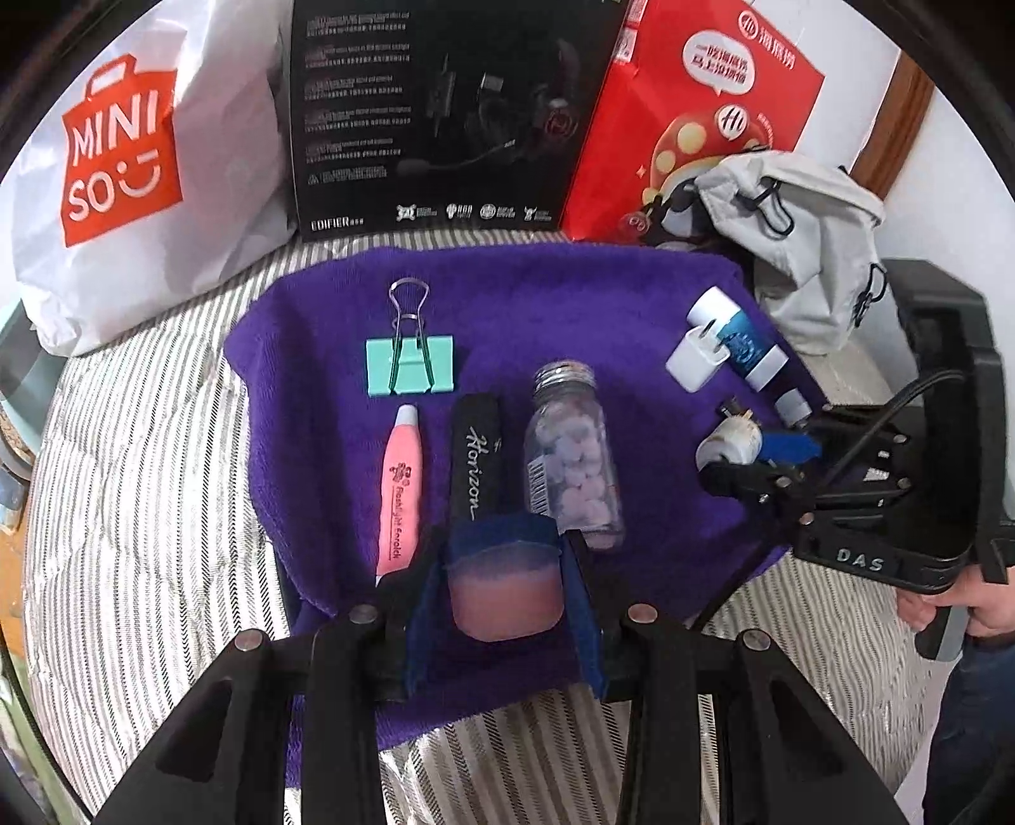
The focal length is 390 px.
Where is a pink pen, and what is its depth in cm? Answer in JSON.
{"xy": [403, 456], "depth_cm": 15.6}
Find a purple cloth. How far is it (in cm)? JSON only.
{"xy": [516, 308], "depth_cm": 22.7}
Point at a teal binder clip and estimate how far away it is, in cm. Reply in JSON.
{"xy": [417, 365], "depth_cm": 18.0}
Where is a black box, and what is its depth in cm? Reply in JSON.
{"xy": [431, 113], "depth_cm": 18.5}
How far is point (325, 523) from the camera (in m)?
0.136
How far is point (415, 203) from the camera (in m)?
0.244
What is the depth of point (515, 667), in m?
0.132
